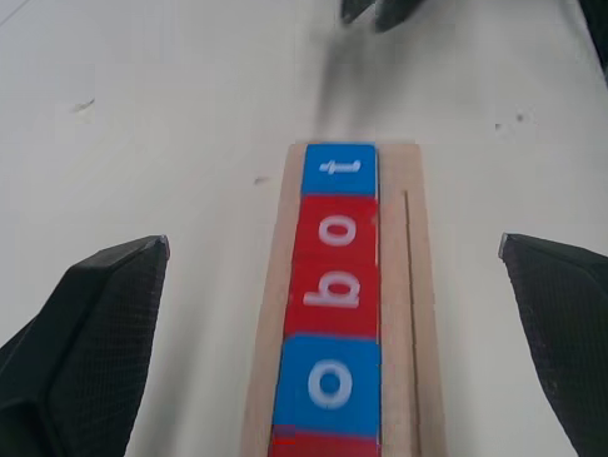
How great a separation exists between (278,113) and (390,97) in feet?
0.20

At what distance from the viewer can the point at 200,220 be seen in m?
0.22

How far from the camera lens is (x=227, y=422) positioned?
159 millimetres

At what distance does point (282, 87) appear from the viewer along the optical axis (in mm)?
275

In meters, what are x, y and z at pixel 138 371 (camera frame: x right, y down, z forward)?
(-0.029, 0.025, 0.085)

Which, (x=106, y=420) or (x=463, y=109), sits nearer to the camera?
(x=106, y=420)

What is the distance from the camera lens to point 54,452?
6.1 cm

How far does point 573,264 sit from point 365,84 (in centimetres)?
21.4

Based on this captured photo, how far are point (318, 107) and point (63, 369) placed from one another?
0.22m

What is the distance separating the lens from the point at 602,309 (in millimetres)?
73

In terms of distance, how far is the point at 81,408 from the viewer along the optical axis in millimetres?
65

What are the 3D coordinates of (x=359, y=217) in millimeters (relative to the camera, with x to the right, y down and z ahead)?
(19, -4, 174)

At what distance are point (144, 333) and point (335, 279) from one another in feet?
0.26

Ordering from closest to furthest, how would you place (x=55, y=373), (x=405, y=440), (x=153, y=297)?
(x=55, y=373) → (x=153, y=297) → (x=405, y=440)

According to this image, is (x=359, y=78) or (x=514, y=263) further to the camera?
(x=359, y=78)

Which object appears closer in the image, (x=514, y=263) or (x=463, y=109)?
(x=514, y=263)

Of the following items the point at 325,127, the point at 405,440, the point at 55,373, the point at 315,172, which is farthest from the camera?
the point at 325,127

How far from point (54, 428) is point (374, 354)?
9.5 centimetres

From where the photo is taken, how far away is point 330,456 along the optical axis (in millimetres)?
125

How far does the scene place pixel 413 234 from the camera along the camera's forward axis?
0.611 ft

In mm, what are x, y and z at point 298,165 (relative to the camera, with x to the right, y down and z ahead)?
(-3, -29, 231)

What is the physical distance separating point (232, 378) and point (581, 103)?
227mm

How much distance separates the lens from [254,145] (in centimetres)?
24.7
